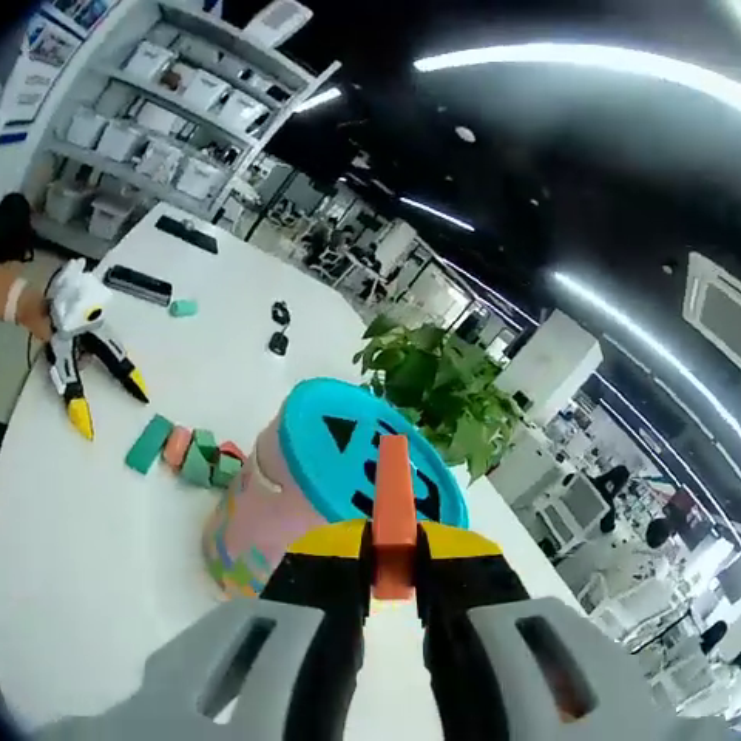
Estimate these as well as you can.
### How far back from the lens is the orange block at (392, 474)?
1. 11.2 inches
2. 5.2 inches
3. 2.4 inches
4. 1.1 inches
2

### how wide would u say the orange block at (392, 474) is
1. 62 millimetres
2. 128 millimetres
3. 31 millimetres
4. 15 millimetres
4

